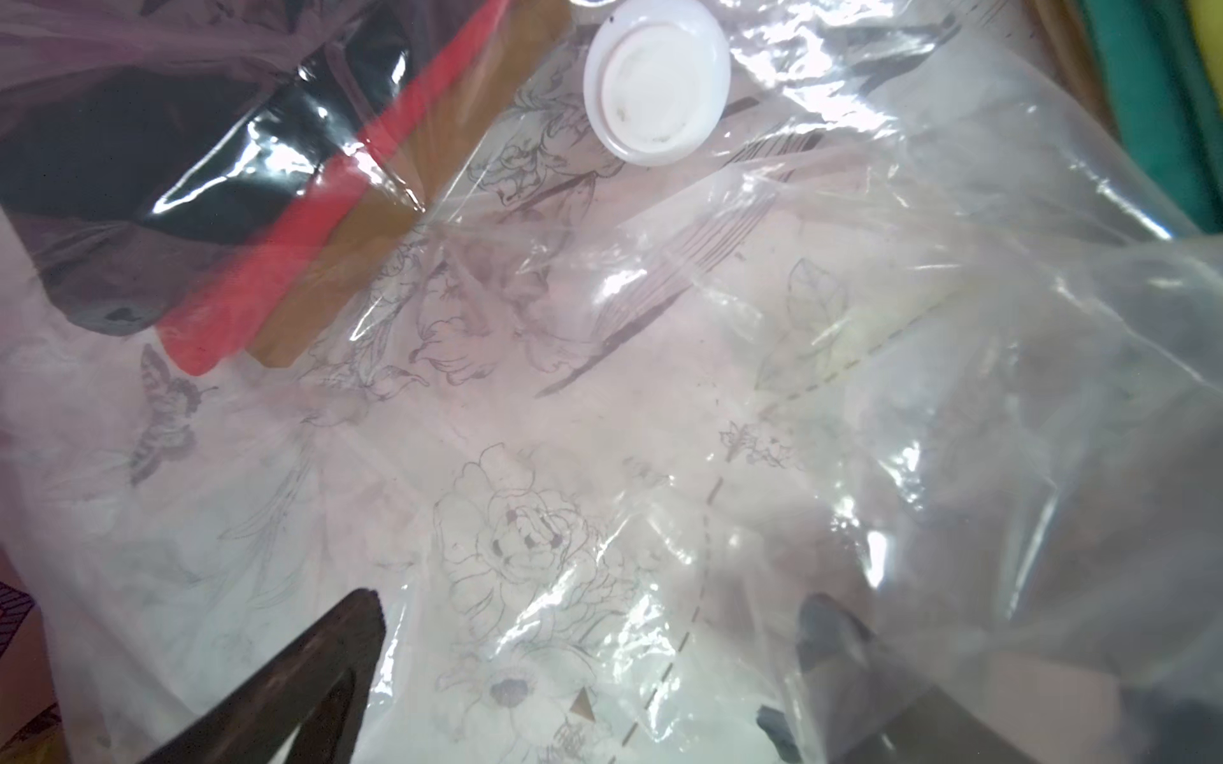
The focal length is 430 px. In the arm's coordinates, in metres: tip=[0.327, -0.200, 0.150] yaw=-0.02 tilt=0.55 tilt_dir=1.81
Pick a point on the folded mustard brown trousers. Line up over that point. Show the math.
Folded mustard brown trousers: pixel (312, 285)
Spot straight below the gripper: (631, 490)
Error right in the picture: about -0.174 m
Error up in the picture: about 0.106 m
Picture right, in the arm's axes = (cos(yaw), sin(yaw)) = (cos(-0.02), sin(-0.02)) = (1.000, -0.020)
Picture up, in the arm's axes = (-sin(yaw), cos(yaw)) = (0.020, 1.000)
Move = error right * picture right + error up * picture up = -0.174 * (1.000, -0.020) + 0.106 * (0.020, 1.000) = (-0.172, 0.109) m
Target = tip + move = (0.327, -0.200) + (-0.172, 0.109) = (0.155, -0.091) m
Distance to move = sqrt((-0.172)^2 + 0.109^2) = 0.204 m
Already lined up (within 0.02 m)? 0.204 >= 0.02, so no
